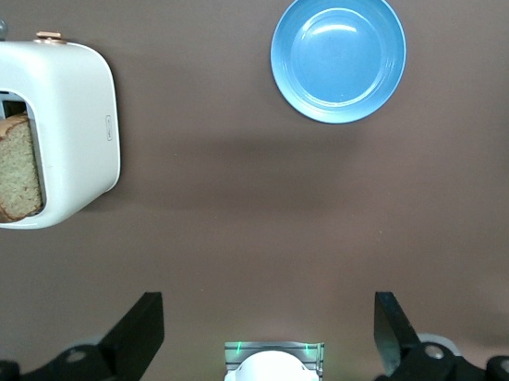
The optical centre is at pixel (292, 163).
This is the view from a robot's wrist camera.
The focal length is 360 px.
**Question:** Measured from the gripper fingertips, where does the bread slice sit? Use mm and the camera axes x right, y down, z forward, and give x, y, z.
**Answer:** [-295, -30, 228]

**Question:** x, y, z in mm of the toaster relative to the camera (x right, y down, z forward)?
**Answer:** [-276, -97, 405]

